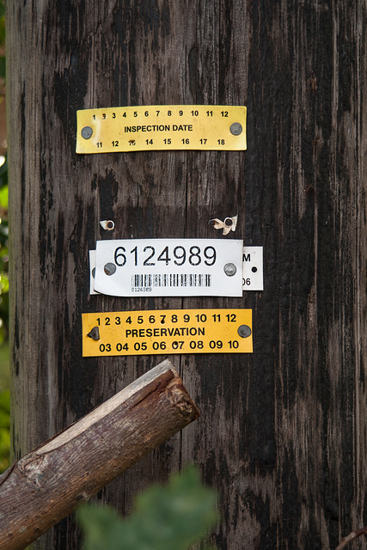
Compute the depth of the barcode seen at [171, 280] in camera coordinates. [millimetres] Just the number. 515
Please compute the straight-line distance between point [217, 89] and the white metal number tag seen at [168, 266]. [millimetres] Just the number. 109
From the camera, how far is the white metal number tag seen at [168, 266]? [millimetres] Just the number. 515
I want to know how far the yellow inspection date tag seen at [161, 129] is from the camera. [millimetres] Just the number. 518
